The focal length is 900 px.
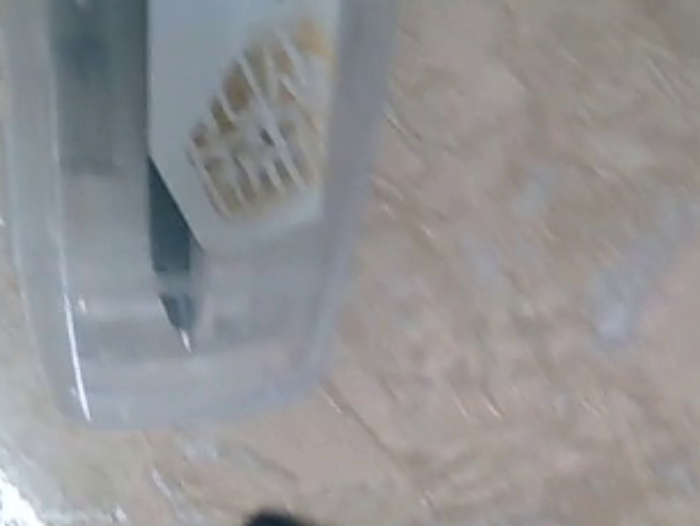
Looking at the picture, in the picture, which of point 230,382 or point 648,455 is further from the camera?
point 648,455

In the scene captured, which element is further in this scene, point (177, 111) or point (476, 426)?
point (476, 426)

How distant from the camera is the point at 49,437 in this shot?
5.79 inches

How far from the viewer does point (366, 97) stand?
135mm

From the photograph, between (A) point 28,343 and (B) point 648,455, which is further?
(B) point 648,455

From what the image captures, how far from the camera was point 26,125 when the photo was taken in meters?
0.125

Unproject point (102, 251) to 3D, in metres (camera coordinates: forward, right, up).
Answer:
(0.135, -0.036, 0.001)

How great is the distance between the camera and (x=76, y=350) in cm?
14.1

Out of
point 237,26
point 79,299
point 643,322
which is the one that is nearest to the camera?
point 237,26

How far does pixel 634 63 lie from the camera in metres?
0.143

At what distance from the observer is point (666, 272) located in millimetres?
163

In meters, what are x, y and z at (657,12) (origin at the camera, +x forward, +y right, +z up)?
(0.140, 0.048, 0.039)

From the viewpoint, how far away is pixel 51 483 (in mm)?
151

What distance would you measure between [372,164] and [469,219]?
0.065 ft

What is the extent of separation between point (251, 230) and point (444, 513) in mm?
75

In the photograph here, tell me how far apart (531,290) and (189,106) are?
6.9 cm

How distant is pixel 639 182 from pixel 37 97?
0.315 feet

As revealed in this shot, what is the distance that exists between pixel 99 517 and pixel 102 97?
7.4 centimetres

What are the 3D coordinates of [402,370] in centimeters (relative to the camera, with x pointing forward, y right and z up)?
(15.9, 1.0, -1.9)

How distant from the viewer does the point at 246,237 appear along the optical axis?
0.139 m

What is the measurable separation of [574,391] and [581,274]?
2.6 cm

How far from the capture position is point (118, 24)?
0.393 ft

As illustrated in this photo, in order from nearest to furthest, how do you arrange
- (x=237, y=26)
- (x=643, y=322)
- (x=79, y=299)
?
(x=237, y=26), (x=79, y=299), (x=643, y=322)
